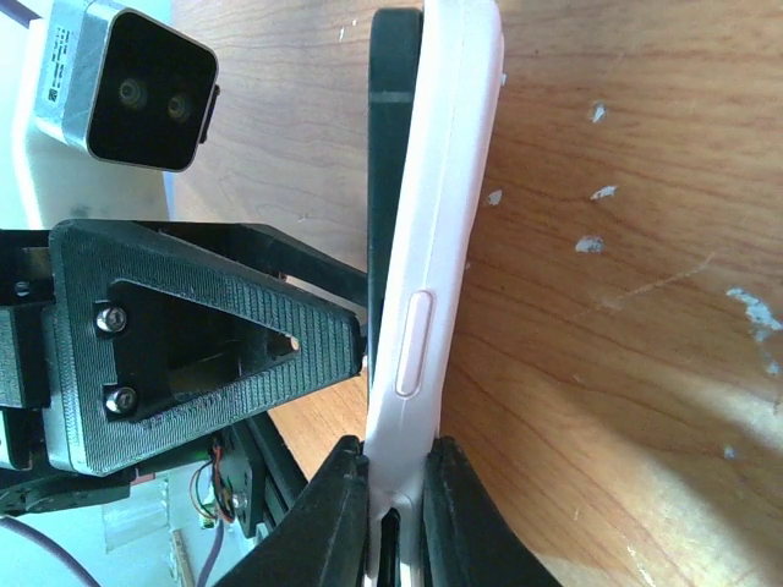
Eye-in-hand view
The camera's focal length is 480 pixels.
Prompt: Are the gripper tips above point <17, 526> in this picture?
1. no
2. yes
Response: 2.

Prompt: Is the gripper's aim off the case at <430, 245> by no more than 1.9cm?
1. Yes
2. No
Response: 2.

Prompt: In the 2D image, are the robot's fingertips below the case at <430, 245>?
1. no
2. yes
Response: 2.

